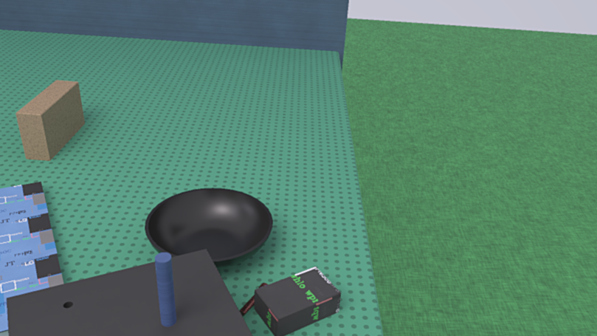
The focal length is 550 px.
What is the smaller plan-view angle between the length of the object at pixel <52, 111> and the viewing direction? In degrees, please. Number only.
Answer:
2
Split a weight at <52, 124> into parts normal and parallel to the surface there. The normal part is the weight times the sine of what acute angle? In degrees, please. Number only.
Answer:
0
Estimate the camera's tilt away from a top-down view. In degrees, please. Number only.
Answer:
60
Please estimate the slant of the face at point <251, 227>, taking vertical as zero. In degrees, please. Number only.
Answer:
51
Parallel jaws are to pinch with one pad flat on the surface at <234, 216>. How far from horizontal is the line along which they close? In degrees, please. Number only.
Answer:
51
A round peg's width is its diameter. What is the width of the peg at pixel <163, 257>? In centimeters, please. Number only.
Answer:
1.0
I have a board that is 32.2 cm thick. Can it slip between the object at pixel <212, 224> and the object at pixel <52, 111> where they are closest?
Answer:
no
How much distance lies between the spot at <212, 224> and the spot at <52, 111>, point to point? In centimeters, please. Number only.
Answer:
24.7
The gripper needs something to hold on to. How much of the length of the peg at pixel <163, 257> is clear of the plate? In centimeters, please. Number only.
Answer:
5.3
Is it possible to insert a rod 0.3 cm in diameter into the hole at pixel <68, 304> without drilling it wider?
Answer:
yes
